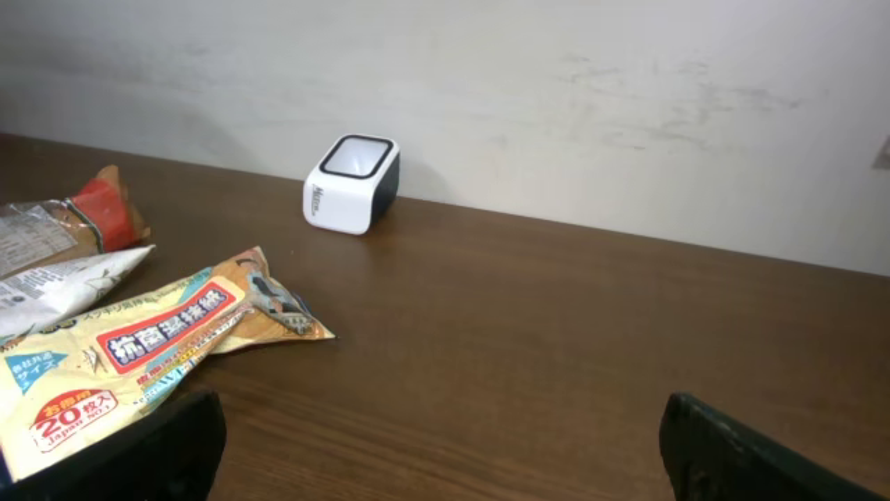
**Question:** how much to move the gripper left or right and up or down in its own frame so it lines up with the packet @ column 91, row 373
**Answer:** 21.7 centimeters to the left / 11.4 centimeters down

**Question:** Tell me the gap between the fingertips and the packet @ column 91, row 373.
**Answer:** approximately 28.5 centimeters

